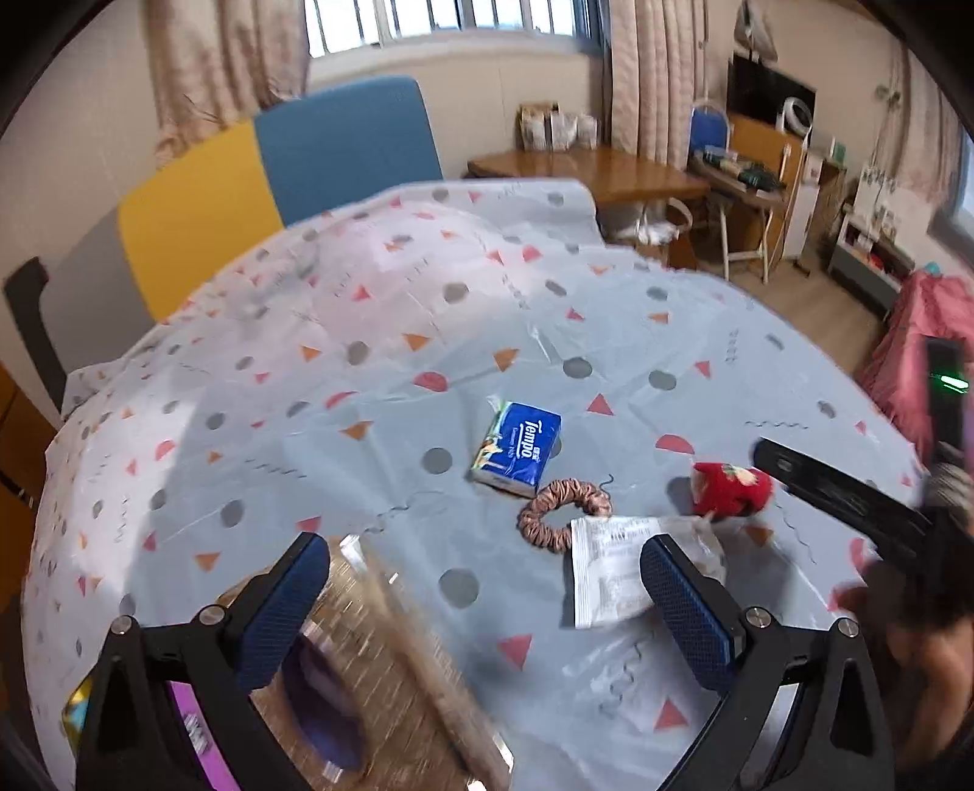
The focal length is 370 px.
(1) Which way, rightward or leftward in the camera's view, must the scrunchie be slid to knock into the sock at 730,487?
Solution: rightward
(2) From the camera's viewpoint, would 'go right of the sock at 730,487' be a good hint for finding the scrunchie?
Solution: no
